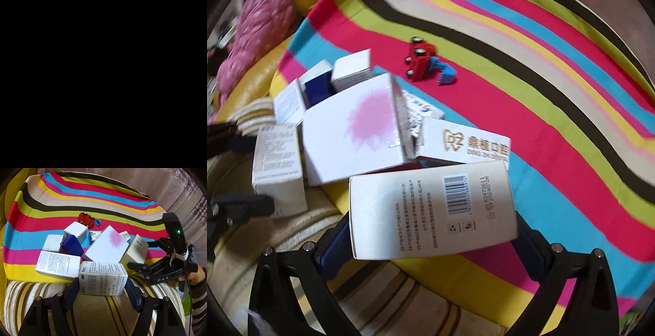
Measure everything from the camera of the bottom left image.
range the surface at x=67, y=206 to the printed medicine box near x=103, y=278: 306 millimeters
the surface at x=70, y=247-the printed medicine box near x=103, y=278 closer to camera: The printed medicine box near x=103, y=278
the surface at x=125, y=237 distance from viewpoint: 215 millimeters
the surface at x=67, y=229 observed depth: 151 millimeters
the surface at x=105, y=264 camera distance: 122 millimeters
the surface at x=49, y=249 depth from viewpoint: 127 millimeters
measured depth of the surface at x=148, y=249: 279 millimeters
